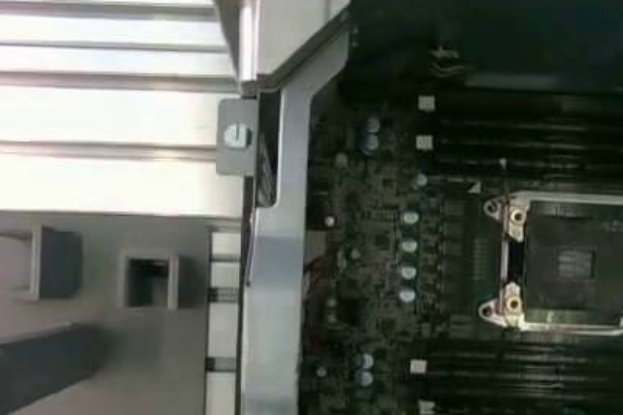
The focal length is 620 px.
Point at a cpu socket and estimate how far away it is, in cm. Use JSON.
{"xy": [580, 272], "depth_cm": 33.3}
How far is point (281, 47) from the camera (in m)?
0.184
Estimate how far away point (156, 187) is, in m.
0.348
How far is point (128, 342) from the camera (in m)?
0.345
